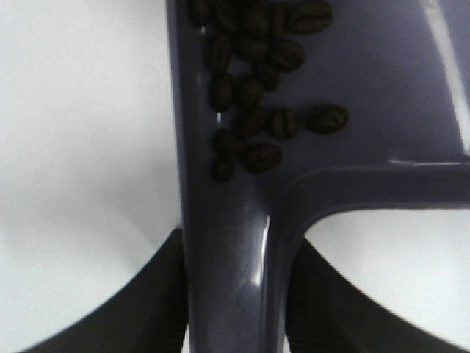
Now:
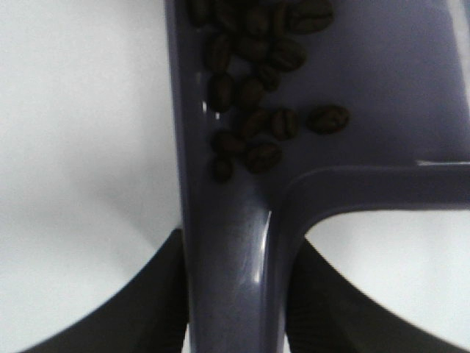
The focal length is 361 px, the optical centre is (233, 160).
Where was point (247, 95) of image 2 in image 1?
moved
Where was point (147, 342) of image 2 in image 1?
on the gripper
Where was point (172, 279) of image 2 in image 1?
on the gripper
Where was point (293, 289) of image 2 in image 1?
on the gripper
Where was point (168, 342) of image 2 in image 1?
on the gripper
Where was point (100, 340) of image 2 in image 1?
on the gripper
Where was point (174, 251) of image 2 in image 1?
on the gripper
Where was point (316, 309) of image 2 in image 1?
on the gripper
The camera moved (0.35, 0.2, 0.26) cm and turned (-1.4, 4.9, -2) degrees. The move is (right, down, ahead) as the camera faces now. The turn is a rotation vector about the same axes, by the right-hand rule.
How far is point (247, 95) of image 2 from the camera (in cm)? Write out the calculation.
In image 1: it moved, so can't triangulate
Depth ≈ 11.8 cm
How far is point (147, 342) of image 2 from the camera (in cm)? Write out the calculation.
In image 1: it moves with the camera, so can't triangulate
Depth ≈ 6.3 cm
